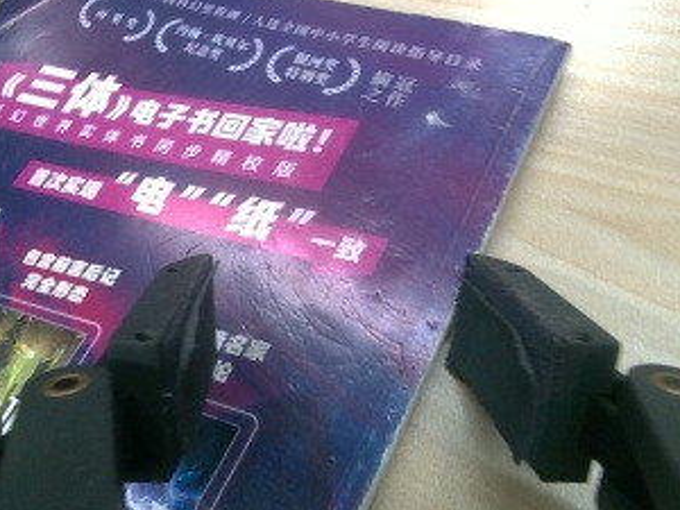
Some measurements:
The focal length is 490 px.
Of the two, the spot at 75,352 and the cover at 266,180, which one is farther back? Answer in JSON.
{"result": "cover at 266,180"}

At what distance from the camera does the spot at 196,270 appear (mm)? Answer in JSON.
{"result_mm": 91}

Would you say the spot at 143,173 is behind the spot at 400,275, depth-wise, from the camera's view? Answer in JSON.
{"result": true}

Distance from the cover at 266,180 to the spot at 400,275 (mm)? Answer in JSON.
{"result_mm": 52}

